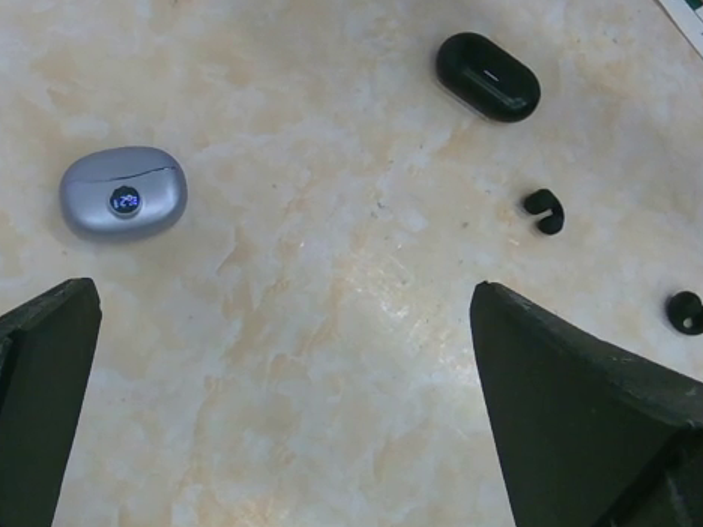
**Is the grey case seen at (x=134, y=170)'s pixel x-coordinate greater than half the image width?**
No

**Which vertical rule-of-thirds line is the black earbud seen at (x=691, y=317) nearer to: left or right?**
Right

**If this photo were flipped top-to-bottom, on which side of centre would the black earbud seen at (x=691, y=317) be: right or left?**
Right

